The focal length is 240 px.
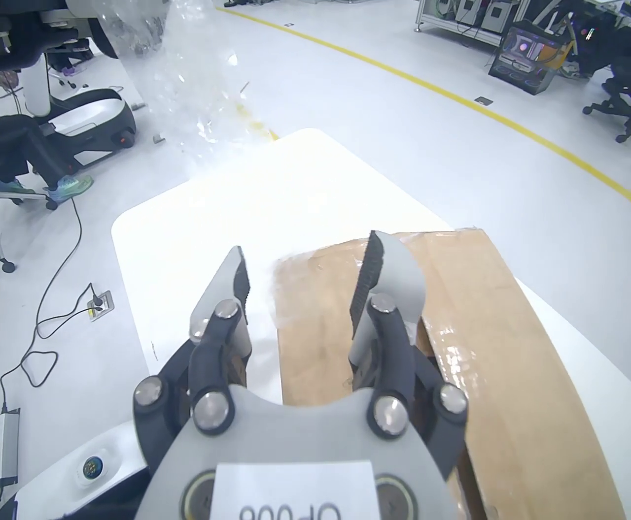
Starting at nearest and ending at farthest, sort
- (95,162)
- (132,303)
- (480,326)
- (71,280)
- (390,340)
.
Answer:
(390,340) < (480,326) < (132,303) < (71,280) < (95,162)

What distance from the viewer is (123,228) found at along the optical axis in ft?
1.718

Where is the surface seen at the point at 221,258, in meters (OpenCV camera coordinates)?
(-0.169, 0.015, 0.462)

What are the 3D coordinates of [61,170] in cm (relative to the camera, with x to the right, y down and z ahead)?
(-159.6, -52.8, 143.3)

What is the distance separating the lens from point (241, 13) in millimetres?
3465

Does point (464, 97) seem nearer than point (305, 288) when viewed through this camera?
No

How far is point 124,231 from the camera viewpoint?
0.518 metres

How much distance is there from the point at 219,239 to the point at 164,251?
11.4 centimetres

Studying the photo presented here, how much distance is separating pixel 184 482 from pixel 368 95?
2.345m

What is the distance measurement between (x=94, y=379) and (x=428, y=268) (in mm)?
1302

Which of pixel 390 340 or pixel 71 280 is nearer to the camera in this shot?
pixel 390 340

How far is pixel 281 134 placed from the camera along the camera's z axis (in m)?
1.698

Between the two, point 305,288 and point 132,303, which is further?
point 132,303

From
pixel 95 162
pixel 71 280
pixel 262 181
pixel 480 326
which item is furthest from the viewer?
pixel 95 162

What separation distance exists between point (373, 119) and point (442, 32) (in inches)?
86.33

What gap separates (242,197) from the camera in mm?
546

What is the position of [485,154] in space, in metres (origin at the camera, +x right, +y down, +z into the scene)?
(1.160, -0.631, 1.467)

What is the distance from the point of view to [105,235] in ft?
4.270

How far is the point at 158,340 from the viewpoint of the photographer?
1.264 feet

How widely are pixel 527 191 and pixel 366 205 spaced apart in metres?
1.419

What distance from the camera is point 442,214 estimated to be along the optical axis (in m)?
1.244

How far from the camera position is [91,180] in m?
1.534

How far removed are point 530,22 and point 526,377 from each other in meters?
3.095
